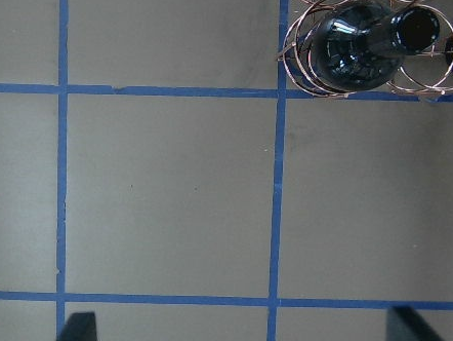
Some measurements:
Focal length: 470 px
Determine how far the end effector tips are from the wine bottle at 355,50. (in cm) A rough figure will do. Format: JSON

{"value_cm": 24}

